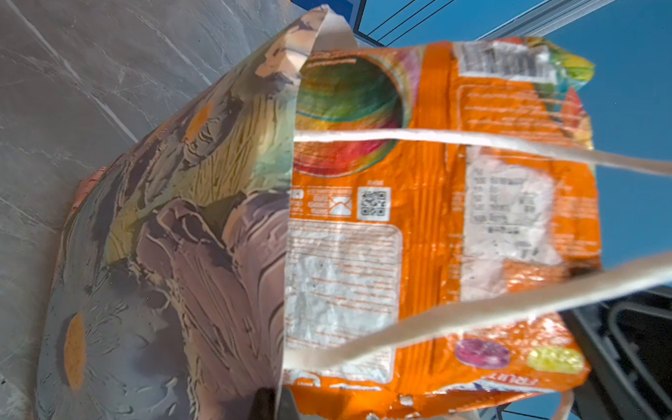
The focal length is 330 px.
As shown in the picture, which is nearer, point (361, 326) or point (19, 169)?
point (361, 326)

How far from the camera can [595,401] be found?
146 mm

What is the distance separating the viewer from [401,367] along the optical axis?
0.126m

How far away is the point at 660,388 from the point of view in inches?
5.23

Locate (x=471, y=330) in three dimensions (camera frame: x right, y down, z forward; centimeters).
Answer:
(4.5, 3.9, 12.4)

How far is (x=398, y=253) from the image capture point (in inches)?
4.89

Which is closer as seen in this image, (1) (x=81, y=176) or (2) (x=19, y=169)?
(2) (x=19, y=169)

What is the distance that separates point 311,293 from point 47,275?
257 mm

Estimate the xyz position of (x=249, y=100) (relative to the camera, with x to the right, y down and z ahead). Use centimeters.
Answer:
(-2.8, -3.3, 10.5)

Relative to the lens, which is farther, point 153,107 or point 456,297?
point 153,107

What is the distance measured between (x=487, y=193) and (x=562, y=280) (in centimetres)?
3.5

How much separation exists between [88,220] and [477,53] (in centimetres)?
21.3

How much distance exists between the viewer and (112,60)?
315mm

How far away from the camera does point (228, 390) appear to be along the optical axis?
9.3 cm

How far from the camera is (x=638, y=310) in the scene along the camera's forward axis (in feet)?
0.432

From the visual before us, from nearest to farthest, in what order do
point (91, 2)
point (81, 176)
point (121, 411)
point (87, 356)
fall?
point (121, 411) → point (87, 356) → point (81, 176) → point (91, 2)

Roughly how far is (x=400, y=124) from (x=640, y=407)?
0.117m

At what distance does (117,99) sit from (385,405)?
1.140ft

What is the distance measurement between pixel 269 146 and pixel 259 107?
0.014 meters

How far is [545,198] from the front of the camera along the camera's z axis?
0.425ft

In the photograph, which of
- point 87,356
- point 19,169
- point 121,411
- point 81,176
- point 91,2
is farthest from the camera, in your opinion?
point 91,2

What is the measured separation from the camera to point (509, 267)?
0.412 ft

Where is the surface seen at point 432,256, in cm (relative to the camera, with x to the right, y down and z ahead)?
(3.2, 1.5, 12.5)
